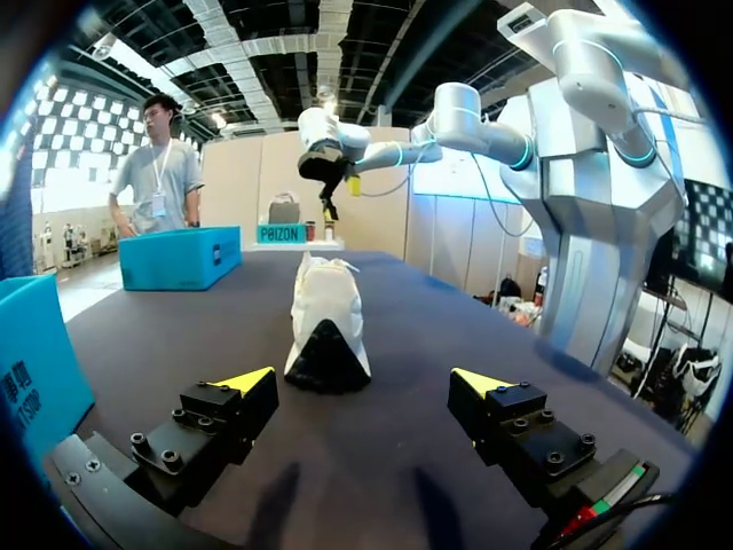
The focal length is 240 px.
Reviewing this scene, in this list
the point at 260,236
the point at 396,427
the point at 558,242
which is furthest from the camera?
the point at 260,236

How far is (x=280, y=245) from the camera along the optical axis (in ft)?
6.038

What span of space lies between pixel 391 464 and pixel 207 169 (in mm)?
3086

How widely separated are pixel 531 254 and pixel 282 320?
9.927ft

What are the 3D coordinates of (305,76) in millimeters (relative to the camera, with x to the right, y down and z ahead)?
(-1320, -4537, 3827)

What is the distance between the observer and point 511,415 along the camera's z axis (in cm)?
6.6

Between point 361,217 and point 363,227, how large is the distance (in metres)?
0.104

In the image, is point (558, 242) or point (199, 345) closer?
point (199, 345)

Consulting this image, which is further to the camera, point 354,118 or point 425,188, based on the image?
point 354,118

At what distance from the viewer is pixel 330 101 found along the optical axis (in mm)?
4676

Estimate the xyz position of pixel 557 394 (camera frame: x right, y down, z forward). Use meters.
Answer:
(0.226, 0.134, 0.193)

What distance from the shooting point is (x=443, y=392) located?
8.94 inches

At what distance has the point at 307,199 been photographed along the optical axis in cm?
236.5

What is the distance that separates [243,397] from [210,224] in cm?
294.3

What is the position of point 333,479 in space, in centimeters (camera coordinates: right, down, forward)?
(-2.1, 13.8, 12.6)

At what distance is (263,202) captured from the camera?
2.354 metres

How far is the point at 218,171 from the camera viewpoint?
2.192 m

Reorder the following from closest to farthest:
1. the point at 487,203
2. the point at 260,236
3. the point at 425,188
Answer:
1. the point at 260,236
2. the point at 425,188
3. the point at 487,203

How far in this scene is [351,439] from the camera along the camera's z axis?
16.6 cm

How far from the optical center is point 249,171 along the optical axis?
7.368ft

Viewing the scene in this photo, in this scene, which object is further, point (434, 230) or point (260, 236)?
point (434, 230)

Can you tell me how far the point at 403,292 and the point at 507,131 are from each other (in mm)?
537

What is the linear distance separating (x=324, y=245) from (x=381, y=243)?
697 millimetres
